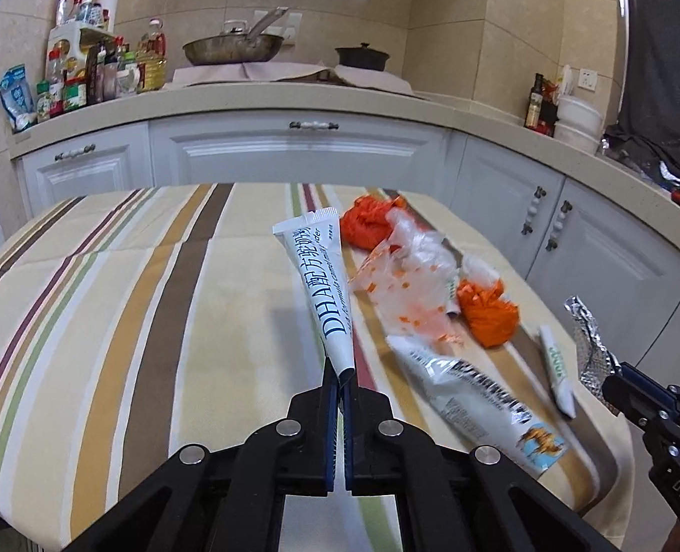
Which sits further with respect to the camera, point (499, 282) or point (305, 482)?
point (499, 282)

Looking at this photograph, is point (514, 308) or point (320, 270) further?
point (514, 308)

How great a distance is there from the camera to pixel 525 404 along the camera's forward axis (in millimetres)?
178

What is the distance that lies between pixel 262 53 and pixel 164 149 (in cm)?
41.1

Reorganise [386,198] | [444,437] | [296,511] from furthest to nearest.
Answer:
[386,198], [444,437], [296,511]

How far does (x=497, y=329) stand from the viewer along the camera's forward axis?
0.214 meters

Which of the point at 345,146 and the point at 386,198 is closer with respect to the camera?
the point at 386,198

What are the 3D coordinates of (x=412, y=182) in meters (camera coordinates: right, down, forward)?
(0.215, -0.279, 0.870)

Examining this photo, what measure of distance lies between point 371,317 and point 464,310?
79mm

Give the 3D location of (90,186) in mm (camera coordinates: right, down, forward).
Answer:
(-601, -227, 540)

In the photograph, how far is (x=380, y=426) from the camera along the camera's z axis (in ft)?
0.247

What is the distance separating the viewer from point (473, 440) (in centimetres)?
14.5

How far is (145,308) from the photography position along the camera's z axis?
218 mm

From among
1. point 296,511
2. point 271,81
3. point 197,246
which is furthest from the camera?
point 271,81

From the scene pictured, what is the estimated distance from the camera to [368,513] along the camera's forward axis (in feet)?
0.383

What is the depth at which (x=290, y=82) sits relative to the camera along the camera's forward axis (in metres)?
0.638

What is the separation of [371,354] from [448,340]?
5.5 cm

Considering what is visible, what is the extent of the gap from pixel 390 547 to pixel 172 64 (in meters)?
1.192

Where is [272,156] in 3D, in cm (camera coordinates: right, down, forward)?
(-16.3, -28.9, 69.6)

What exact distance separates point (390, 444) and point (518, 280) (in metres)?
0.322

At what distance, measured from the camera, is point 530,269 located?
0.625 metres

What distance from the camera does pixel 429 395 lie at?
175 mm

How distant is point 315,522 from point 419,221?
0.392 meters
